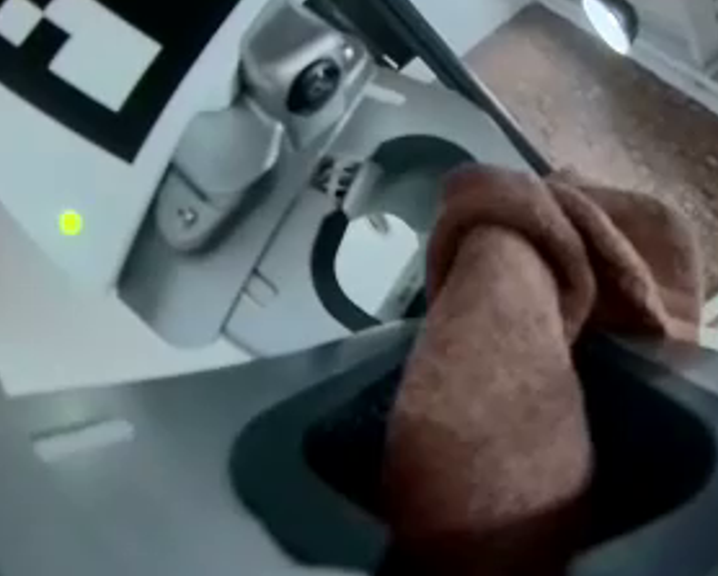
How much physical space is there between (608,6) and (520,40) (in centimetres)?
354.0

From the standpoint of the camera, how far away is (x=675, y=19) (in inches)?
93.71

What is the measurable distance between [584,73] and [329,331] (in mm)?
4809

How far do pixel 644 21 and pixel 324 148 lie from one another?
5.12 meters

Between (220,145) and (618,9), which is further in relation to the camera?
(618,9)

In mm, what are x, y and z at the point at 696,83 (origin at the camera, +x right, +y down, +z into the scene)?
(2970, -1663, 2264)

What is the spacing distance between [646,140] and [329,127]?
3.70m

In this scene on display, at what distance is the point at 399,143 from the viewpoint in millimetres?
126

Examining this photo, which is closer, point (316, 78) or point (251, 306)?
point (316, 78)

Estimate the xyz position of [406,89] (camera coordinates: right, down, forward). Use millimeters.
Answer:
(13, -68, 125)

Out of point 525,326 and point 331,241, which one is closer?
point 525,326

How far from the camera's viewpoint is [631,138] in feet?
9.04

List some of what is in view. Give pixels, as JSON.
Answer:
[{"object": "cloth", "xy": [497, 399]}]

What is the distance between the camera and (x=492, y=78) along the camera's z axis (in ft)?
15.78

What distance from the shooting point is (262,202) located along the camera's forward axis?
114mm

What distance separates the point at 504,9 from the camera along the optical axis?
15.871ft

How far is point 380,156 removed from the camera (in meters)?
0.13

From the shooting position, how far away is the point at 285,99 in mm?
100
